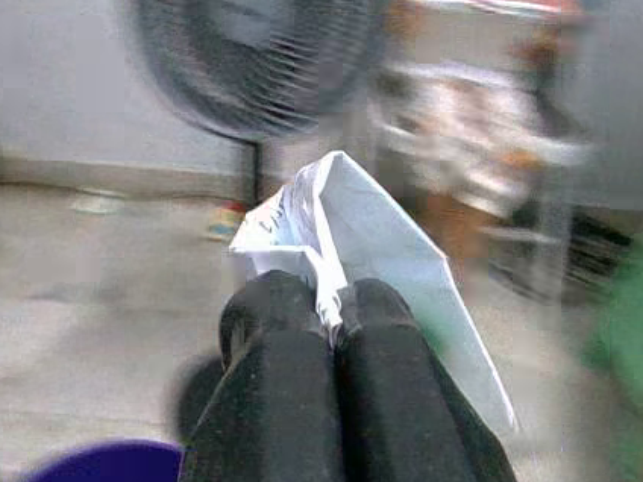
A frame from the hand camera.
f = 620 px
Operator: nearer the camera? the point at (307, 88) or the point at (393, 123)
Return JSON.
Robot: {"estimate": "point at (307, 88)"}
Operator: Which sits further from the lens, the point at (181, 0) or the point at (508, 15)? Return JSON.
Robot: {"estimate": "point at (508, 15)"}
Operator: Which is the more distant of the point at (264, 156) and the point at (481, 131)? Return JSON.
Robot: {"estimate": "point at (481, 131)"}
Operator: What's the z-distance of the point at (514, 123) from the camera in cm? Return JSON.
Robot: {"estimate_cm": 106.5}
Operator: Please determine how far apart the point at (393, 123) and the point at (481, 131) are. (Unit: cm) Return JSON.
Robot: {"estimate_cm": 14.9}
